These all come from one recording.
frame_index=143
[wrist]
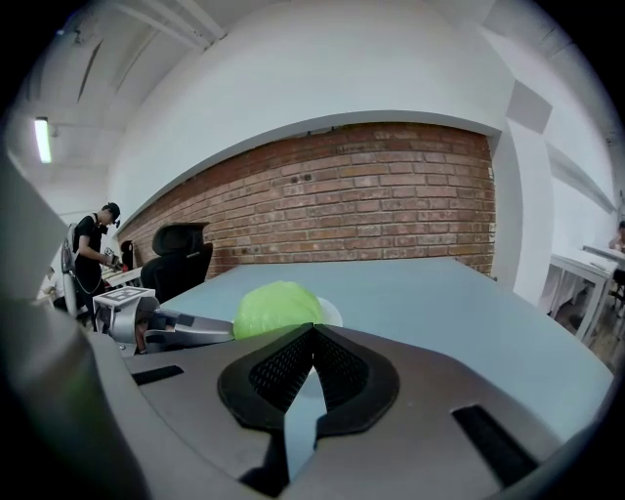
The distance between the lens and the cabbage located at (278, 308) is 12.1 centimeters.
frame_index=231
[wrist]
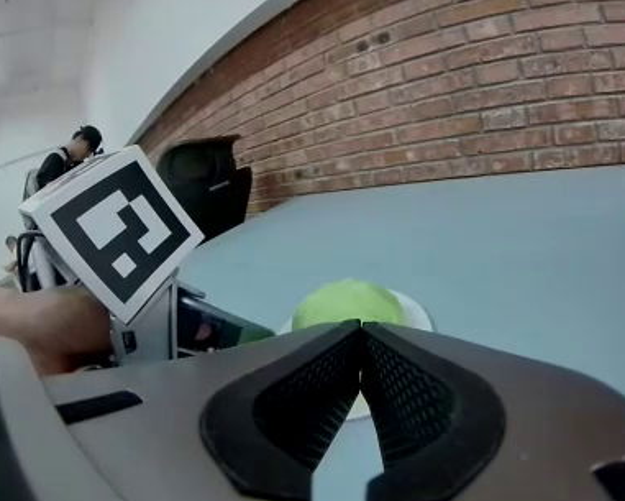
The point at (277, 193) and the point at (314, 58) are 56.0 centimeters apart.
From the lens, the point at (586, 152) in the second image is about 33.2 centimeters away.
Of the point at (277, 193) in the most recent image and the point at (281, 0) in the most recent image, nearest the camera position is the point at (281, 0) in the most recent image.
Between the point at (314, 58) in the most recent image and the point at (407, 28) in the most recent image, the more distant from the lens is the point at (314, 58) in the most recent image.
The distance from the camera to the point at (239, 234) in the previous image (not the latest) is 83.9 centimeters.
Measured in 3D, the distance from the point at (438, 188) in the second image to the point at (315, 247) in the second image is 35.6 centimeters.
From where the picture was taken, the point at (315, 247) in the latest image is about 48.2 centimeters away.
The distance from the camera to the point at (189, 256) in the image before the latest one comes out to 59.6 centimeters.
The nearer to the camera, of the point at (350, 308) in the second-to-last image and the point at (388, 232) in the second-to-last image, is the point at (350, 308) in the second-to-last image.
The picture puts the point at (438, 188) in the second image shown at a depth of 56.1 centimeters.
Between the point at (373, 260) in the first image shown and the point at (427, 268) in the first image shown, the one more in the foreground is the point at (427, 268) in the first image shown.
